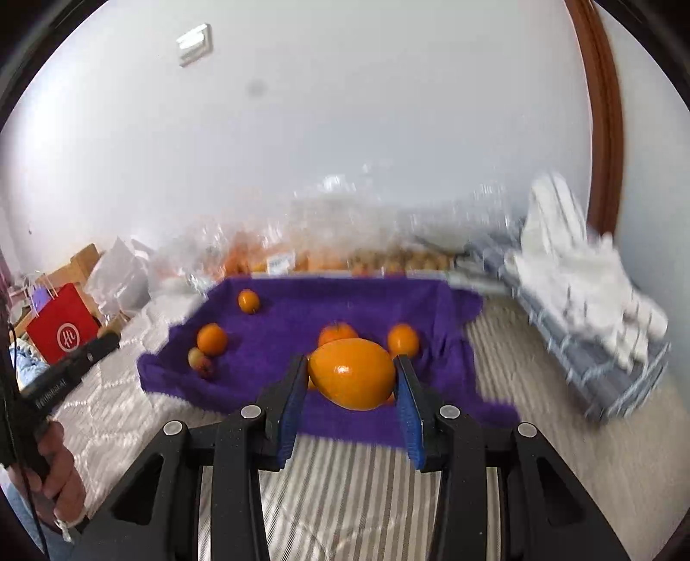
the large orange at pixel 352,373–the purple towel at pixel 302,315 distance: 10 inches.
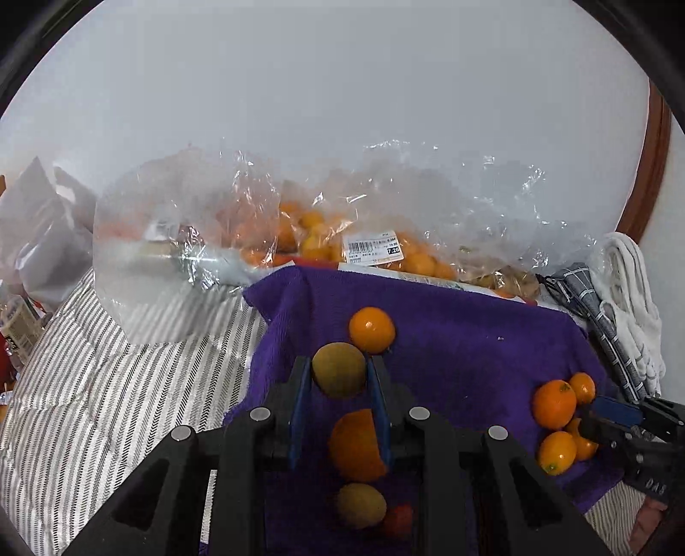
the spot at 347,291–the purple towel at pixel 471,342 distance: 5 inches.
